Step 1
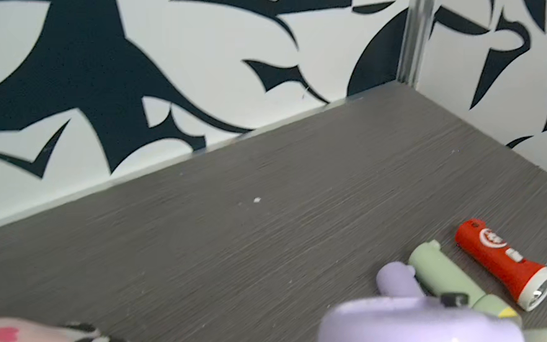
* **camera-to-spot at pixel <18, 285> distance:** 44.0 cm
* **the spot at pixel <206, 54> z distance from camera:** 56.8 cm
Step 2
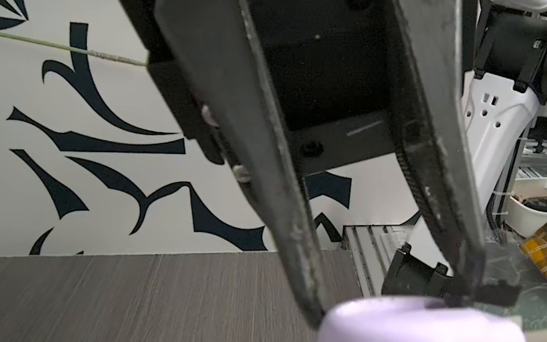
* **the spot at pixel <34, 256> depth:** 71.4 cm
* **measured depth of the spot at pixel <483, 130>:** 36.9 cm
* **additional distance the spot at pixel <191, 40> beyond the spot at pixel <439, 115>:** 2.7 cm
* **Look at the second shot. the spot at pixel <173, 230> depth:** 77.7 cm
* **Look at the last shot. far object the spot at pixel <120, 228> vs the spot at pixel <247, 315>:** the spot at pixel <120, 228>
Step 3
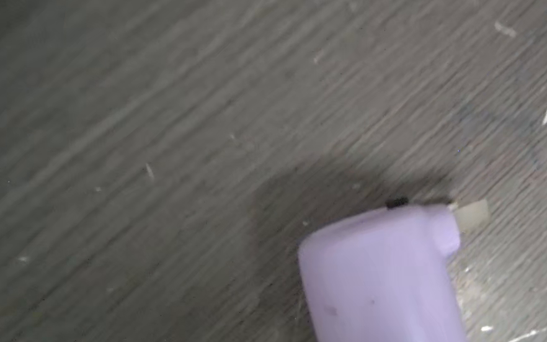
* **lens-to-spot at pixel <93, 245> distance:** 11.7 cm
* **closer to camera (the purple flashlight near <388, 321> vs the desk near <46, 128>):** the purple flashlight
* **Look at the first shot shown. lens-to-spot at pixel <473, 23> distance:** 68.1 cm
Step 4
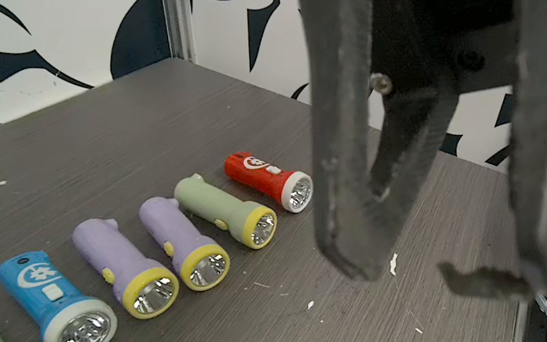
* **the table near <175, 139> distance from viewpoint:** 68.4 cm
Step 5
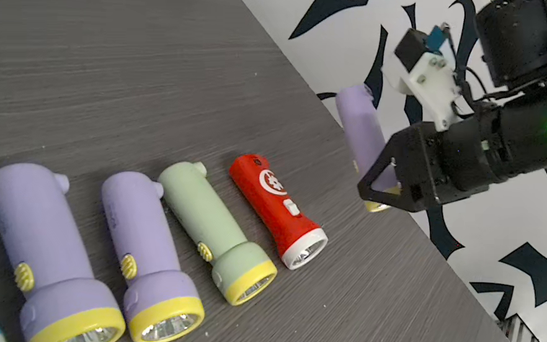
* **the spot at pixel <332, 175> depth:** 57.5 cm
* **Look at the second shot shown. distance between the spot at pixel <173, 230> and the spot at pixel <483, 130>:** 55.9 cm
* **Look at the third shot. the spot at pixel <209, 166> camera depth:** 11.8 cm
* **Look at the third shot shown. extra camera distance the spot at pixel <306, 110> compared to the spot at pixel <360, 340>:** 3.5 cm
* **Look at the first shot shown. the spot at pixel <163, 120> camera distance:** 56.8 cm
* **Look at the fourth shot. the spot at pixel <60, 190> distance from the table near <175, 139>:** 16.0 cm
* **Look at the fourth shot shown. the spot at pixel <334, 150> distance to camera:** 7.2 cm
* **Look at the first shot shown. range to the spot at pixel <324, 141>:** 63.0 cm
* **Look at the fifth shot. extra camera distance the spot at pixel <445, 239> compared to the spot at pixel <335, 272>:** 19.8 cm
